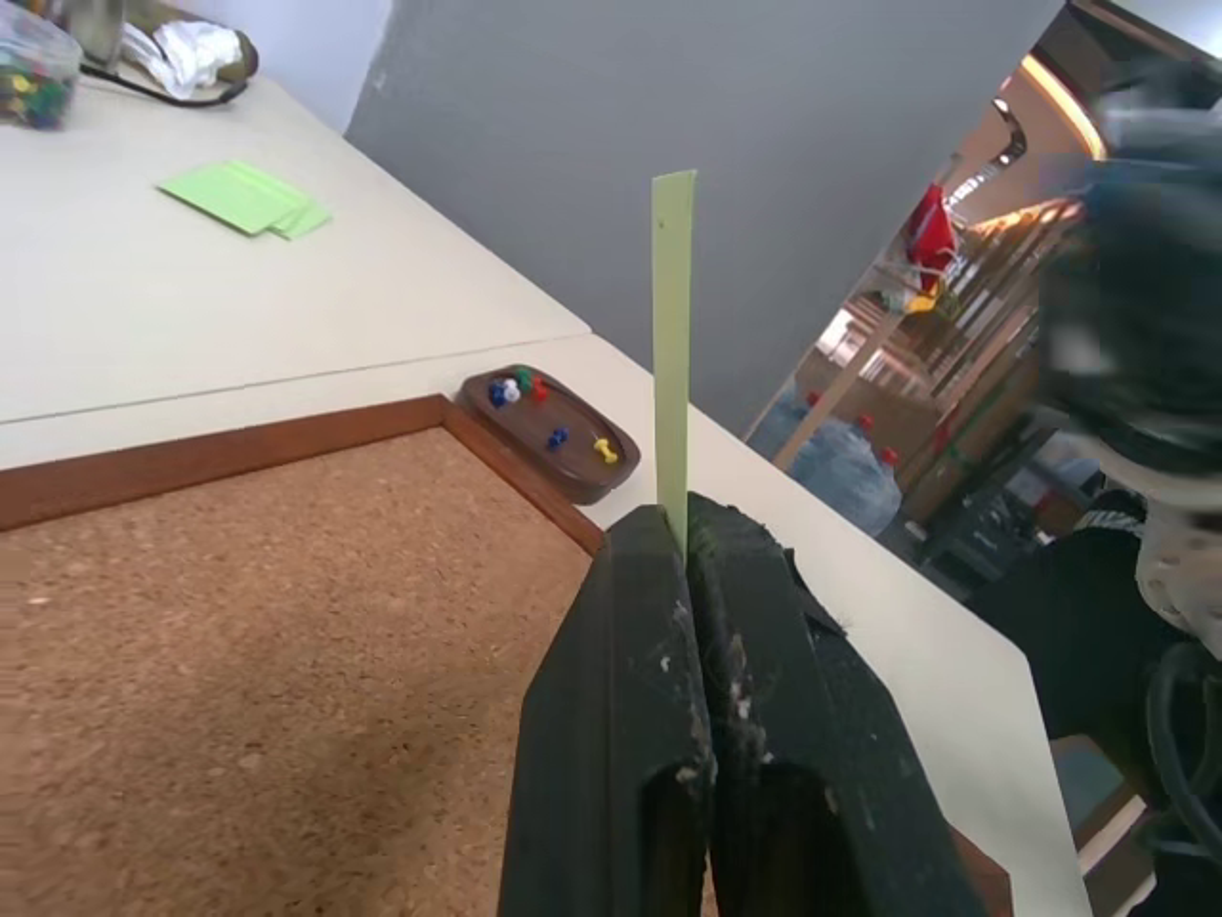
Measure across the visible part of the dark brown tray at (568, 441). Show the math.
Actual size ≈ 9.4 cm
Edges: (488, 373), (619, 485)
Size in pixels = √((619 − 488)² + (485 − 373)²) = 172 px
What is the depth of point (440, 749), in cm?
18.8
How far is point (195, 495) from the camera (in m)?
0.213
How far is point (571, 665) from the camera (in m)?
0.067
